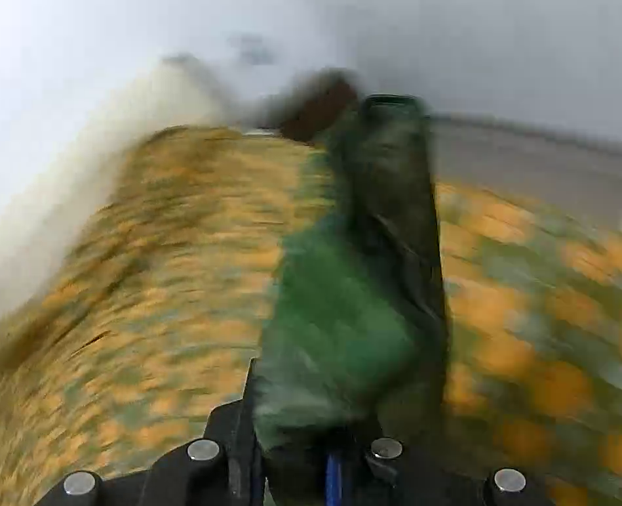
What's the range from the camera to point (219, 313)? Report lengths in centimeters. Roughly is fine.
68
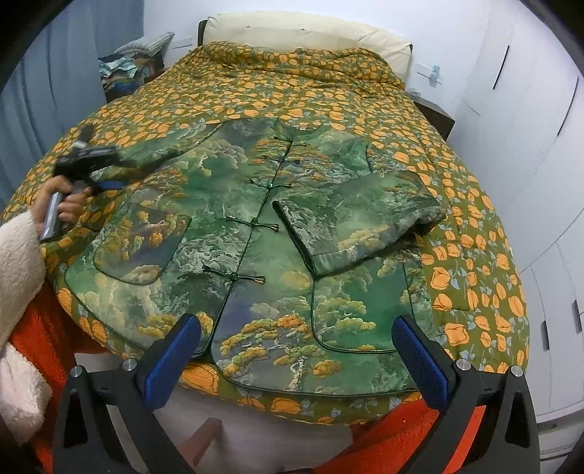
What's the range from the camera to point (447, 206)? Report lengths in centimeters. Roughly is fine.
47
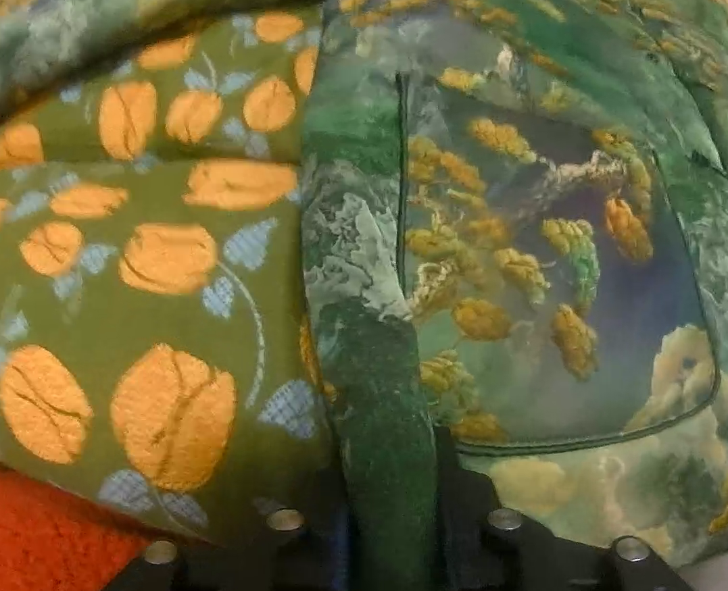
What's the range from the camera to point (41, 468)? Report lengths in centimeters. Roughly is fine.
10
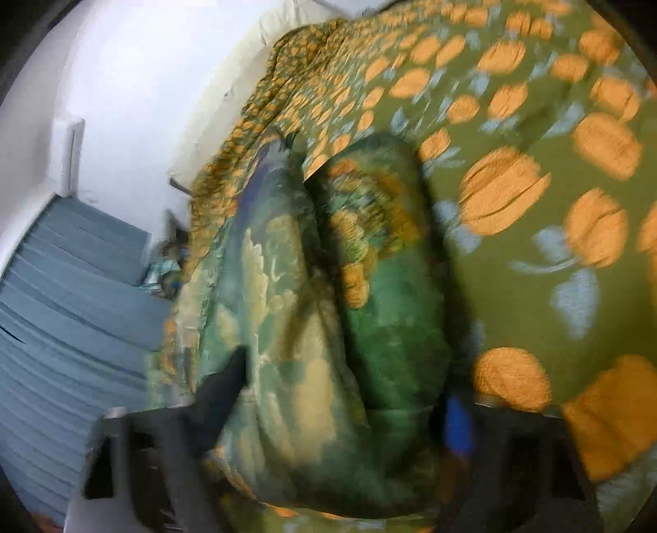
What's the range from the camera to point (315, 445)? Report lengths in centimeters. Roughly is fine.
7
